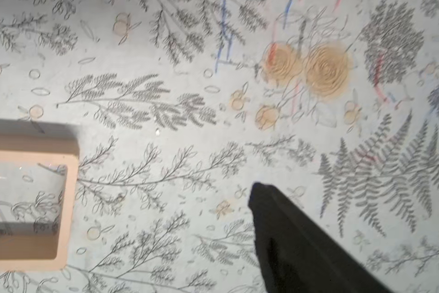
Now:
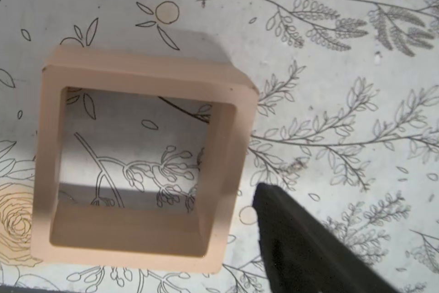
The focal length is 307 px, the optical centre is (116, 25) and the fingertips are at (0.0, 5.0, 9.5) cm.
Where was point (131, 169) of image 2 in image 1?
[16, 208]
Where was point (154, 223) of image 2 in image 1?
[33, 243]
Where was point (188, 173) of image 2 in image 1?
[53, 208]
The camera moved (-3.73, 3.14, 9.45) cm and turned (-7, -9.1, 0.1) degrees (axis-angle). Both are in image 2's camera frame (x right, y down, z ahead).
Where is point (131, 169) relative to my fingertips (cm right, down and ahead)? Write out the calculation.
Match in image 1: (16, 208)
Lens distortion: small
Without the rotation = (16, 208) rotated by (7, 9.1, -0.1) degrees = (72, 155)
Parallax in x = 72 - 131 = -59 px
Pixels from centre = 72 - 116 = -44 px
Depth = (focal length · move right - pixels from centre · move ahead) / parallax = (307 · (-3.73) - (-44) · 9.45) / (-59) = (-1145.11 - (-415.8)) / (-59) = -729.31 / (-59) = 12.4 cm
Right of the camera ≈ 0.6 cm
Down from the camera ≈ 5.5 cm
Offset = (right, down, depth) - fingertips = (0.6, 5.5, 12.4) - (0.0, 5.0, 9.5) = (0.6, 0.5, 2.9) cm
Would the fingertips close on that exact spot? no
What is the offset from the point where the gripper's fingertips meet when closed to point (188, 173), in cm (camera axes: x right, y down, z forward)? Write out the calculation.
Match in image 1: (53, 208)
Lens distortion: small
Without the rotation = (53, 208) rotated by (7, 9.1, -0.1) degrees = (105, 158)
Parallax in x = 105 - 188 = -83 px
Pixels from centre = 105 - 116 = -11 px
Depth = (focal length · move right - pixels from centre · move ahead) / parallax = (307 · (-3.73) - (-11) · 9.45) / (-83) = (-1145.11 - (-103.95)) / (-83) = -1041.16 / (-83) = 12.5 cm
Right of the camera ≈ 3.0 cm
Down from the camera ≈ 5.6 cm
Offset = (right, down, depth) - fingertips = (3.0, 5.6, 12.5) - (0.0, 5.0, 9.5) = (3.0, 0.6, 3.0) cm
Would the fingertips close on that exact spot? no
